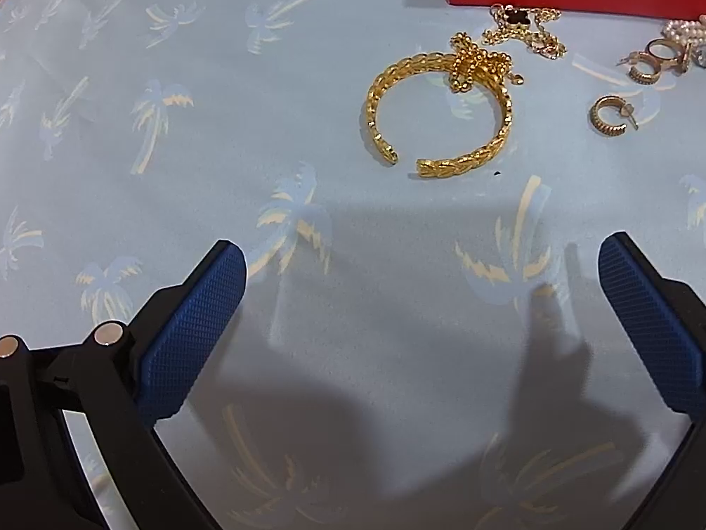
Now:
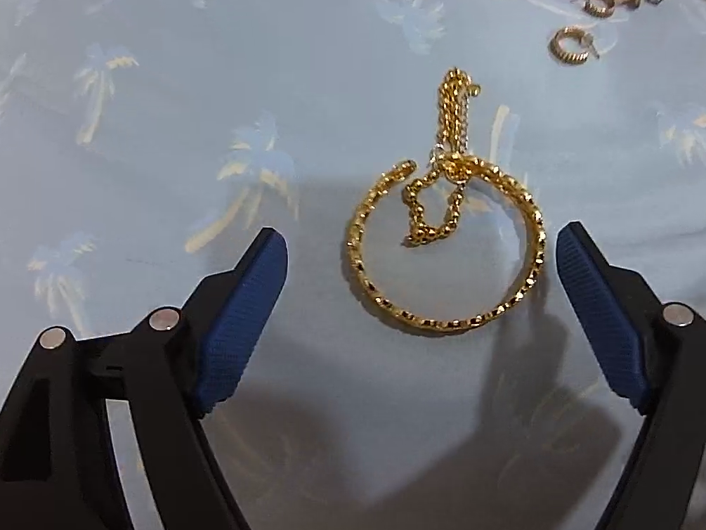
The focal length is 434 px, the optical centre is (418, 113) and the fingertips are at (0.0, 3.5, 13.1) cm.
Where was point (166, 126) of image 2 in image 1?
[214, 168]
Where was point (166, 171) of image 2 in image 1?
[211, 212]
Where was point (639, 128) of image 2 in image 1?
[669, 205]
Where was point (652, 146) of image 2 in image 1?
[680, 226]
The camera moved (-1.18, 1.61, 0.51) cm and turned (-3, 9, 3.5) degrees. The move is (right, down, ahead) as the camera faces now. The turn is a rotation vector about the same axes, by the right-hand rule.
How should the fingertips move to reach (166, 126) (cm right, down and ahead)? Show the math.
Same point in image 1: (214, 168)
Lens distortion: too large to triangulate
Estimated depth ≈ 15.1 cm
Right of the camera ≈ -10.0 cm
Down from the camera ≈ 0.5 cm
Offset = (right, down, depth) − fingertips = (-10.0, 0.5, 15.1) − (0.0, 3.5, 13.1) = (-10.0, -3.0, 2.0) cm
Is that point where the fingertips would close? no
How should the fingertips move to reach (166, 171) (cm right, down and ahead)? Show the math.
Same point in image 1: (211, 212)
Lens distortion: too large to triangulate
Estimated depth ≈ 14.1 cm
Right of the camera ≈ -9.4 cm
Down from the camera ≈ 2.2 cm
Offset = (right, down, depth) − fingertips = (-9.4, 2.2, 14.1) − (0.0, 3.5, 13.1) = (-9.4, -1.3, 1.0) cm
Is that point where the fingertips would close? no
